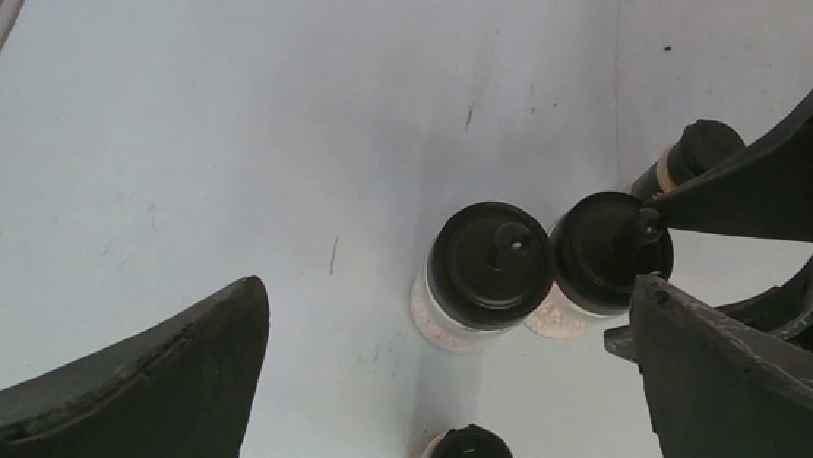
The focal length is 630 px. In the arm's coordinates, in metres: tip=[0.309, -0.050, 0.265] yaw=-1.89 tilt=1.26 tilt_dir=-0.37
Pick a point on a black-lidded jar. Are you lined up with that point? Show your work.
Black-lidded jar: pixel (484, 280)
Going straight down, the gripper lands at: (382, 396)
Error right in the image: about 0.040 m
Error up in the image: about 0.044 m
Image right, in the arm's axes = (cos(yaw), sin(yaw)) = (cos(-1.89), sin(-1.89)) = (-0.314, -0.949)
Image up, in the arm's axes = (-sin(yaw), cos(yaw)) = (0.949, -0.314)
Move = error right * image right + error up * image up = 0.040 * (-0.314, -0.949) + 0.044 * (0.949, -0.314) = (0.029, -0.052) m
New position = tip + move = (0.309, -0.050) + (0.029, -0.052) = (0.338, -0.102) m
Length of the move = sqrt(0.029^2 + (-0.052)^2) = 0.060 m
Lined up (within 0.02 m)? 0.060 >= 0.02, so no
